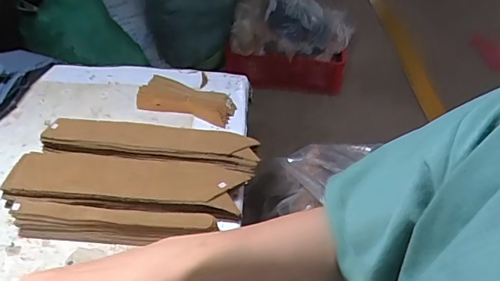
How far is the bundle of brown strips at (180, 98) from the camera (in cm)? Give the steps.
Endpoints: (138, 88), (235, 110)
Real size ≈ 13.7 cm
Size in the image = √((235 − 138)² + (110 − 88)²) = 99 px
Focal length ≈ 430 px
Distance from the camera = focal length × real size ÷ size in the image = 430 × 13.7 ÷ 99 = 59.5 cm
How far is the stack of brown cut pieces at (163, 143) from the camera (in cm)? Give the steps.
Endpoints: (42, 132), (260, 160)
Real size ≈ 25.5 cm
Size in the image = √((260 − 42)² + (160 − 132)²) = 220 px
Distance from the camera = focal length × real size ÷ size in the image = 430 × 25.5 ÷ 220 = 49.8 cm
